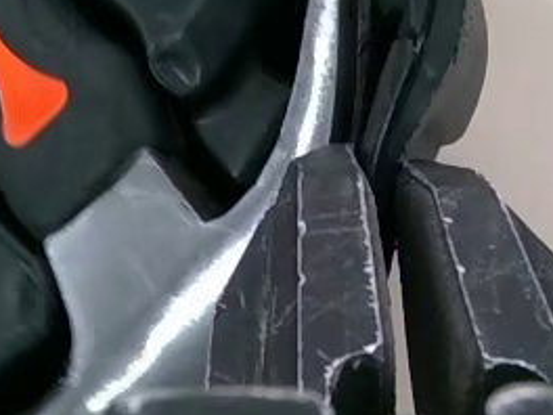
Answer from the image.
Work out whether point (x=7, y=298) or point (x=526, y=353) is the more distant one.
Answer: point (x=7, y=298)
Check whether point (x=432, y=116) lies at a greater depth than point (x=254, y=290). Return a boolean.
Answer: true
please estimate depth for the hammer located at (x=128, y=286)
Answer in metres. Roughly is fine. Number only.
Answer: 0.12
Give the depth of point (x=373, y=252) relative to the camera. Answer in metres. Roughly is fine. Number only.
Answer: 0.08
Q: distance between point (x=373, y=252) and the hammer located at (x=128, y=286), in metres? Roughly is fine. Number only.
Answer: 0.05
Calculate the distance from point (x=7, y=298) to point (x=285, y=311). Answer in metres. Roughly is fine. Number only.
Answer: 0.07
